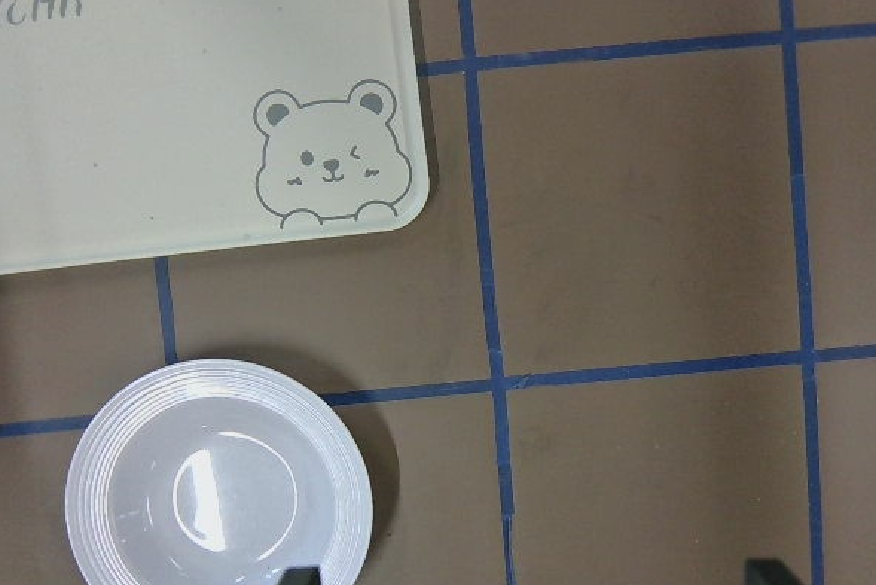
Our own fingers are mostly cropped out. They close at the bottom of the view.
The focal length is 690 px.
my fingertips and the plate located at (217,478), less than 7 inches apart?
No
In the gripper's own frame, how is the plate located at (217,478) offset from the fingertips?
8.3 inches to the left, 3.8 inches down, 14.1 inches forward
